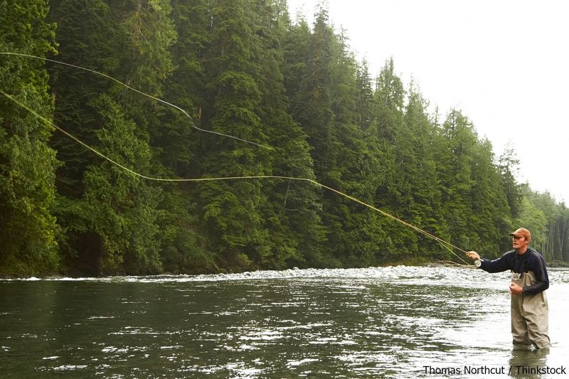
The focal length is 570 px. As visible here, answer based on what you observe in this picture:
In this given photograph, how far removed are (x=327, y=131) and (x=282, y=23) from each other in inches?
927

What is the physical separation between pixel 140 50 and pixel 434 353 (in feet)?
89.0

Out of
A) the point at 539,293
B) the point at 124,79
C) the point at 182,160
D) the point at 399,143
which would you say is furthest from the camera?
the point at 399,143

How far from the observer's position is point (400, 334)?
881cm

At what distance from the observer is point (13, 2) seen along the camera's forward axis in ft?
70.8

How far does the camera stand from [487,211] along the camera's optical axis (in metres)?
72.6

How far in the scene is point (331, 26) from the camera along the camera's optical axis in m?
61.6

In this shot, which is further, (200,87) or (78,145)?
(200,87)

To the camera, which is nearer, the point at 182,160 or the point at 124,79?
the point at 124,79

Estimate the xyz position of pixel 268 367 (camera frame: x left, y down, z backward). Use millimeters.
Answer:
(171, 1913, -6086)

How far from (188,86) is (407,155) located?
31.9 meters

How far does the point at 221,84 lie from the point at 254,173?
6.82 m

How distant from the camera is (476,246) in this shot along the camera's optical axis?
69.7m

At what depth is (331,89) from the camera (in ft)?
172

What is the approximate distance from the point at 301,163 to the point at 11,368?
36.7 metres

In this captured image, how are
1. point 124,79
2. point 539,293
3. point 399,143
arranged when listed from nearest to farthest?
point 539,293, point 124,79, point 399,143

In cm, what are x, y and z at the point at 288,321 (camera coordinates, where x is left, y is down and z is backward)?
(-7, 238, -1028)

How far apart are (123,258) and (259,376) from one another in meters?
22.9

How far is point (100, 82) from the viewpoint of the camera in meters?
29.5

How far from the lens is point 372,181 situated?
53781 mm

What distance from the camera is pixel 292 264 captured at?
135ft

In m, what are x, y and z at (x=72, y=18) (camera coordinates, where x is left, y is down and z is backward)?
(11.29, -9.15, -30.31)

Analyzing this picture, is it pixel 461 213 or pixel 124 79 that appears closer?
pixel 124 79
